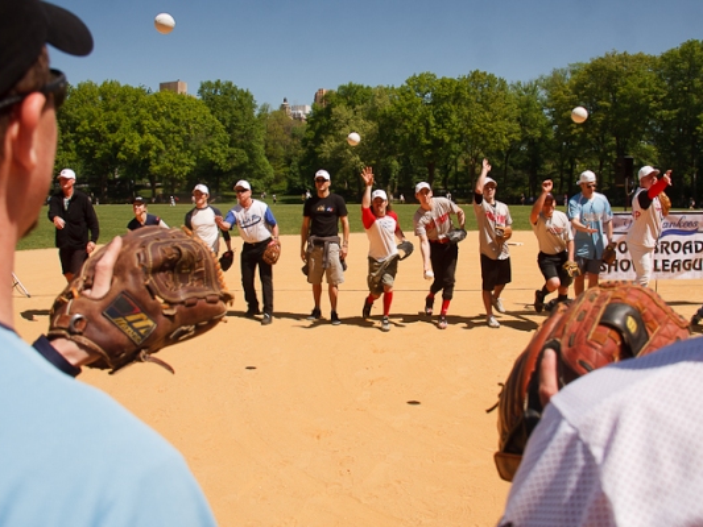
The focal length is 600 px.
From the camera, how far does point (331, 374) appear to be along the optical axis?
7490 millimetres

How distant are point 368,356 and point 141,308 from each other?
6373 mm

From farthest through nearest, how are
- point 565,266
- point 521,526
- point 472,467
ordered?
1. point 565,266
2. point 472,467
3. point 521,526

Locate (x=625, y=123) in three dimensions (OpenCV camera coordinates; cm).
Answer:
(2956, -1513, 6434)

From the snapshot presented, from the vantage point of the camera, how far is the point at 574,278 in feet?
34.1

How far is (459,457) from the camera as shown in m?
5.27

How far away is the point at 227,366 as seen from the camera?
7.85 metres

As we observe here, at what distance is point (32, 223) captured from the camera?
1208 mm

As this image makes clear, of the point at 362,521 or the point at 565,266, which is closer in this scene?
the point at 362,521

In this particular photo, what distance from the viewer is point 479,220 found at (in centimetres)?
979

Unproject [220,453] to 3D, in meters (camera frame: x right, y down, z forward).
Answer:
(-1.17, 1.72, 5.39)

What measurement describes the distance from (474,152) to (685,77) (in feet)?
77.3

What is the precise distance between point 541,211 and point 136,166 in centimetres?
7593

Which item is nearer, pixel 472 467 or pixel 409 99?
pixel 472 467

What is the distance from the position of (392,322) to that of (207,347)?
311cm

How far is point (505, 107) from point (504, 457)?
2991 inches

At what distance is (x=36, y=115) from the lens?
3.41 feet

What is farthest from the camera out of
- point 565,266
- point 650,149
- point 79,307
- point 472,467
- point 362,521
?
point 650,149

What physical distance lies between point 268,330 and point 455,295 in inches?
166

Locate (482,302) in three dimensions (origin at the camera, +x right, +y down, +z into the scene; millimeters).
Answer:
(2529, 754, 11580)

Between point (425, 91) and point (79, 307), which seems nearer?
point (79, 307)

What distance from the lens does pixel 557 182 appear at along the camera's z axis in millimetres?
78913

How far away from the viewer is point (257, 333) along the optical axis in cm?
951
